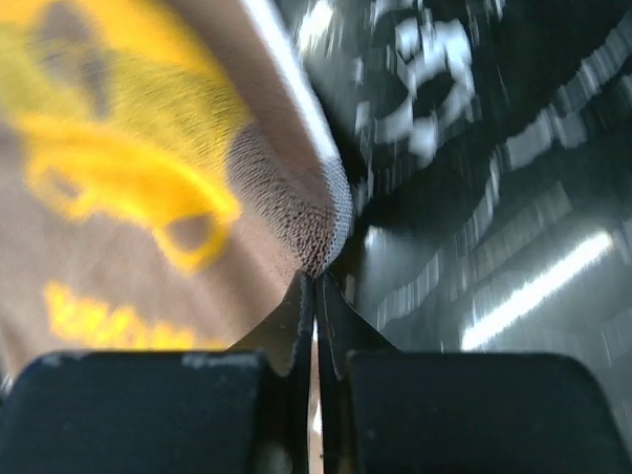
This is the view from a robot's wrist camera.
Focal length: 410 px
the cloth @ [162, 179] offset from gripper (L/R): Left: 7.1 cm
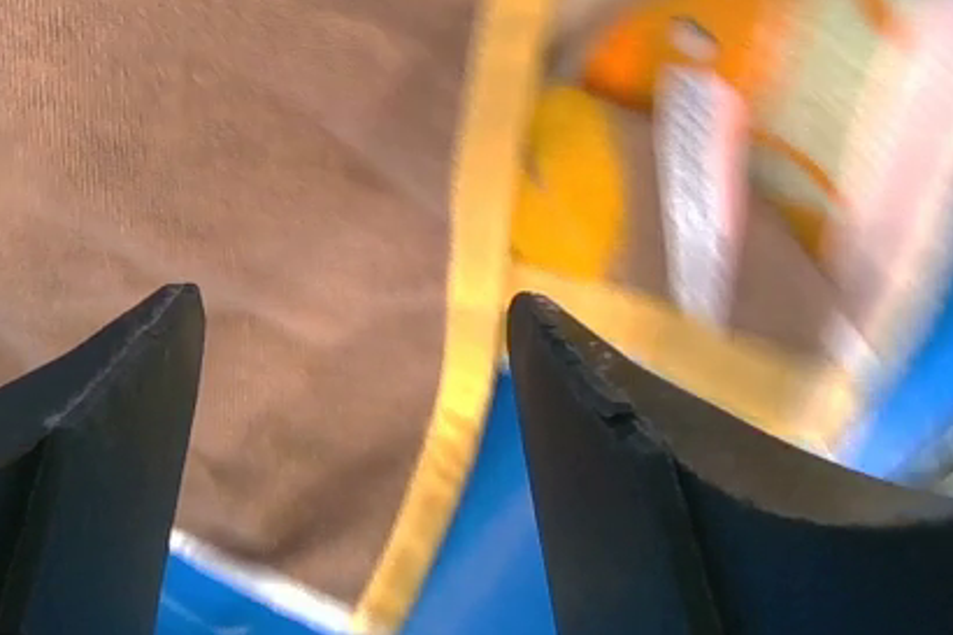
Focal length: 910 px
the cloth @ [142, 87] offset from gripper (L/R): Left: 5.4 cm
